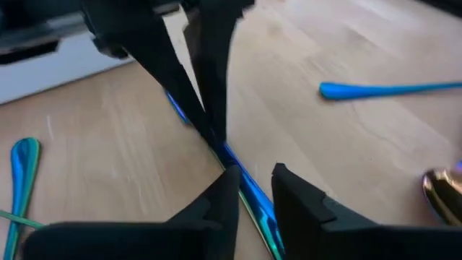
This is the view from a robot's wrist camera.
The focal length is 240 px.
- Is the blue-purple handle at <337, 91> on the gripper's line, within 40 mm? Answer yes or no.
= no
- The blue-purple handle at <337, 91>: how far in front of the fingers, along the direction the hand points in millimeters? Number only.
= 92
